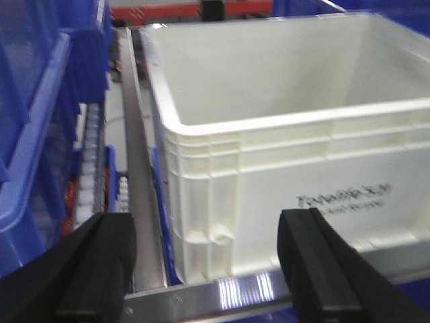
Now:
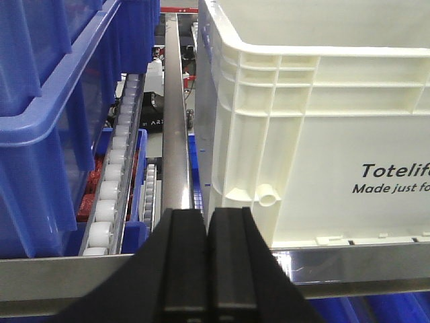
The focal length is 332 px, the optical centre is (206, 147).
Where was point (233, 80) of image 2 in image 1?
[176, 153]
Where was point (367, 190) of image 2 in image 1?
hidden
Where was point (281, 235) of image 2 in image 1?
[240, 260]
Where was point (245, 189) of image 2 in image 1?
[202, 231]
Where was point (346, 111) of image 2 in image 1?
[273, 163]
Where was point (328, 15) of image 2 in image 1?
[264, 47]
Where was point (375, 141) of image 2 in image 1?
[302, 180]
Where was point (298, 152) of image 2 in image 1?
[240, 197]
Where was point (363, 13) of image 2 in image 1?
[294, 42]
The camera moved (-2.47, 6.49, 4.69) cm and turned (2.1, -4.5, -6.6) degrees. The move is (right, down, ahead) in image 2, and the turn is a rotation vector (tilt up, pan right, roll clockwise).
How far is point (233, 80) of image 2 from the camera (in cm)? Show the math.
Match in image 1: (176, 153)
Lens distortion: small
With the camera's turn undone = (176, 153) rotated by (-2.1, 4.5, 6.6) degrees = (201, 163)
Parallax in y = 163 − 80 = 83 px
Pixels from centre = 163 − 147 = 16 px
Depth = (focal length × move down − pixels from centre × move ahead) / parallax = (332 × 6.49 − 16 × 4.69) / 83 = (2154.68 − 75.04) / 83 = 2079.64 / 83 = 25.1 cm
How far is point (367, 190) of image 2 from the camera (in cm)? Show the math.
Match in image 1: hidden, so can't triangulate
Depth by eye ≈ 32.7 cm
